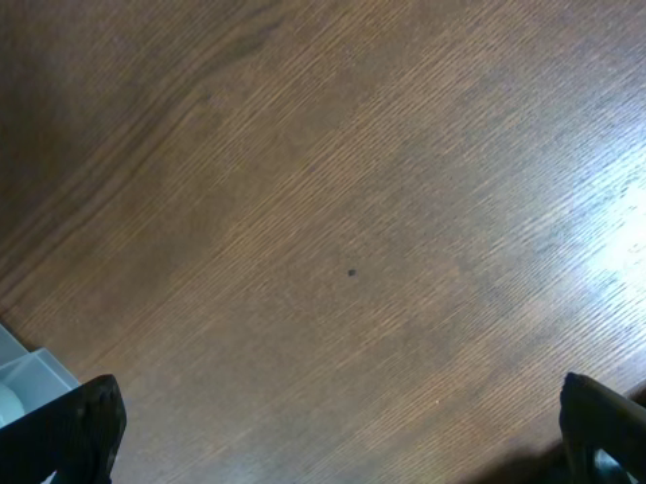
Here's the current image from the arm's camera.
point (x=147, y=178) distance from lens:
11.0 inches.
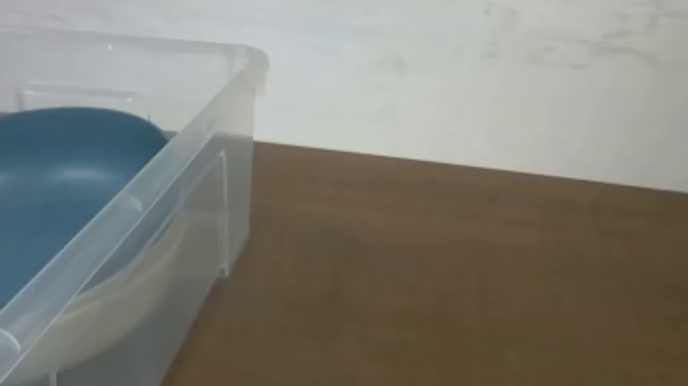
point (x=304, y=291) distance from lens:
16.5 inches.
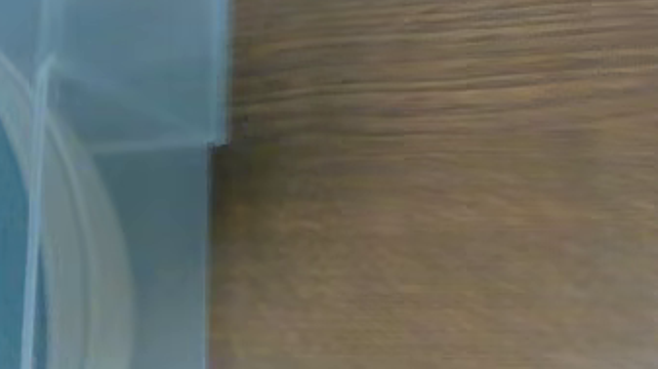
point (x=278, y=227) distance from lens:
8.6 inches.
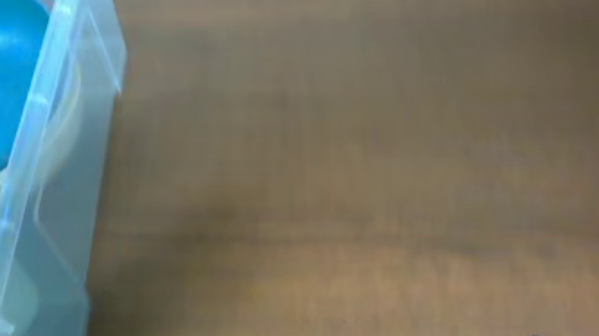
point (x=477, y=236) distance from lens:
13.8 inches.
